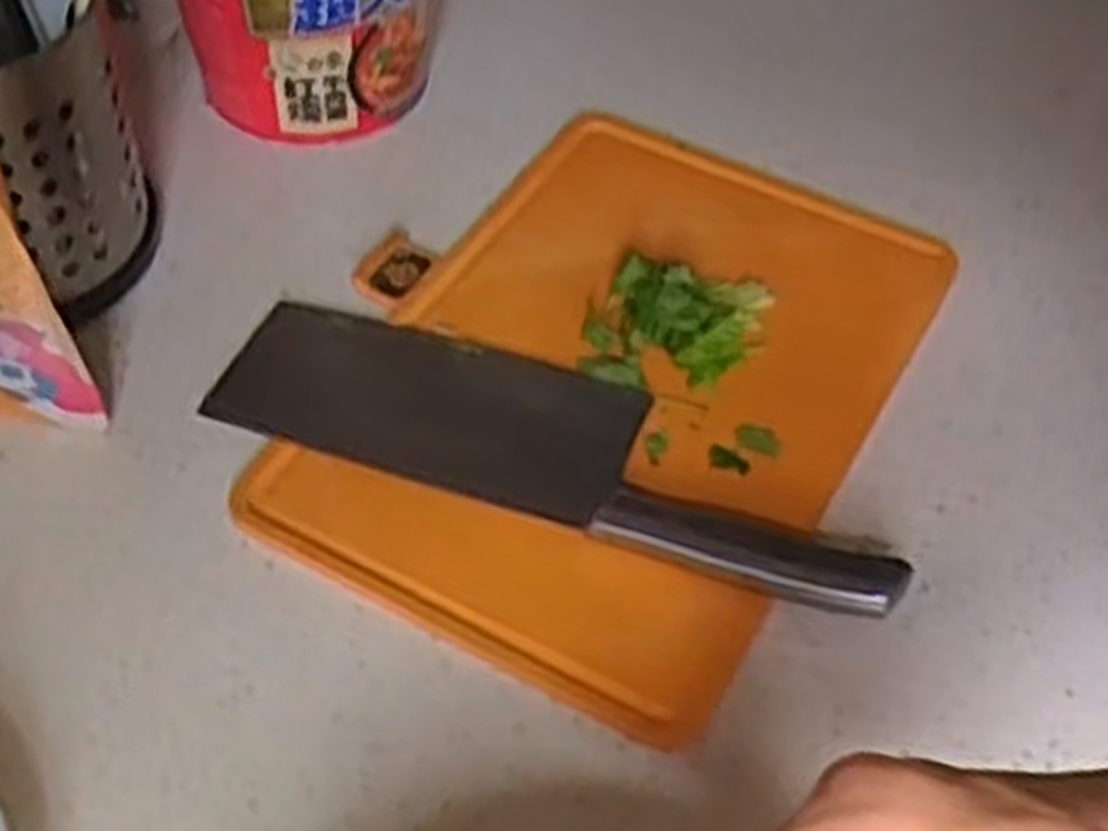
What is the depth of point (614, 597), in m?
0.609
